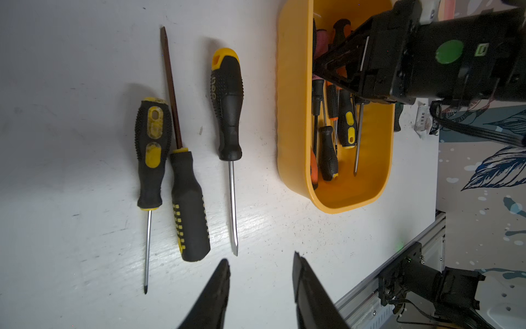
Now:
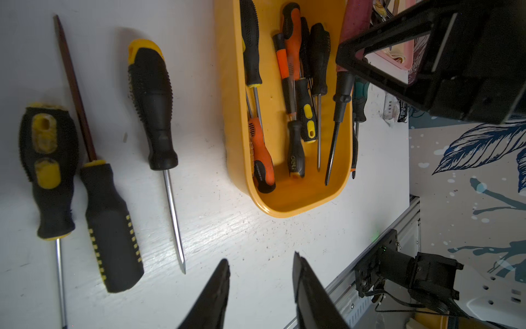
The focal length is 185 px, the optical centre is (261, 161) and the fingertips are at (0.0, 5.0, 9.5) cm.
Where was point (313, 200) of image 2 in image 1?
[352, 202]
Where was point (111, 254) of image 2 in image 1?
[189, 228]
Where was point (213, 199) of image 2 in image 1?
[261, 192]
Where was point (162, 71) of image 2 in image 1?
[238, 75]
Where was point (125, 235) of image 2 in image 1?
[201, 213]
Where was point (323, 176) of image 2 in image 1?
[360, 180]
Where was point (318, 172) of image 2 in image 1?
[354, 176]
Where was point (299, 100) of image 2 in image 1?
[341, 108]
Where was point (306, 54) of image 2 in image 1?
[352, 66]
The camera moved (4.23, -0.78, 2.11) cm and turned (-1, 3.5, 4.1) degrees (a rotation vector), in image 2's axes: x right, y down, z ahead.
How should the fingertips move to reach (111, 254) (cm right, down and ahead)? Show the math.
Same point in image 1: (189, 228)
Lens distortion: small
With the camera's turn undone = (189, 228) rotated by (1, -3.5, -4.1) degrees = (181, 231)
Disparity in x = 181 - 111 = 70 px
Pixels from centre = 181 - 261 = -80 px
Depth = (focal length × move right - pixels from centre × move ahead) / disparity = (185 × 4.23 - (-80) × 2.11) / 70 = (782.55 - (-168.8)) / 70 = 951.35 / 70 = 13.6 cm
Right of the camera ≈ -11.2 cm
Down from the camera ≈ 6.4 cm
From the fingertips = (right, down, depth) - fingertips = (-11.2, 6.4, 13.6) - (0.0, 5.0, 9.5) = (-11.2, 1.4, 4.1) cm
Between the fingers? no
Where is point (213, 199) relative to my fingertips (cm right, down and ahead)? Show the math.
Same point in image 1: (261, 192)
Lens distortion: small
With the camera's turn undone = (261, 192) rotated by (1, -3.5, -4.1) degrees = (252, 189)
Disparity in x = 252 - 213 = 39 px
Pixels from centre = 252 - 261 = -9 px
Depth = (focal length × move right - pixels from centre × move ahead) / disparity = (185 × 4.23 - (-9) × 2.11) / 39 = (782.55 - (-18.99)) / 39 = 801.54 / 39 = 20.6 cm
Right of the camera ≈ -5.5 cm
Down from the camera ≈ 4.0 cm
From the fingertips = (right, down, depth) - fingertips = (-5.5, 4.0, 20.6) - (0.0, 5.0, 9.5) = (-5.5, -1.0, 11.1) cm
Between the fingers? no
